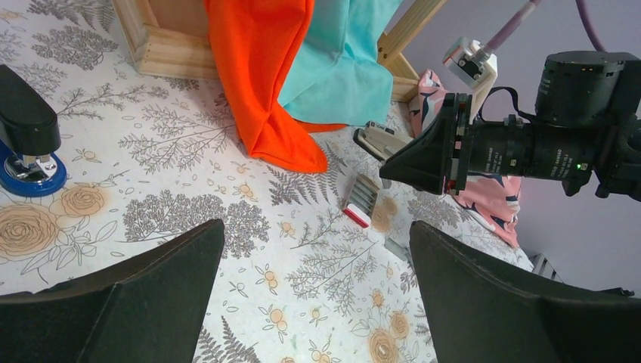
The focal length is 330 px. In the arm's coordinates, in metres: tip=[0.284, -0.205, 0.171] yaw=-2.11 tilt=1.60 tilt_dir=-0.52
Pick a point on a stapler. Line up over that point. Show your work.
Stapler: pixel (34, 170)
Going straight down, the gripper lands at: (202, 325)
Offset right in the image ≈ -0.147 m
Offset up in the image ≈ 0.075 m
Image right, in the arm's axes = (cos(yaw), sin(yaw)) = (cos(-2.11), sin(-2.11)) = (-0.513, -0.858)
Image up, in the arm's axes = (-sin(yaw), cos(yaw)) = (0.858, -0.513)
Move = offset right × image right + offset up × image up = -0.147 × (-0.513, -0.858) + 0.075 × (0.858, -0.513) = (0.140, 0.088) m
New position = tip + move = (0.284, -0.205) + (0.140, 0.088) = (0.424, -0.117) m
Length of the move = √(0.140² + 0.088²) = 0.165 m
Already lined up (within 0.02 m)? 0.165 ≥ 0.02, so no
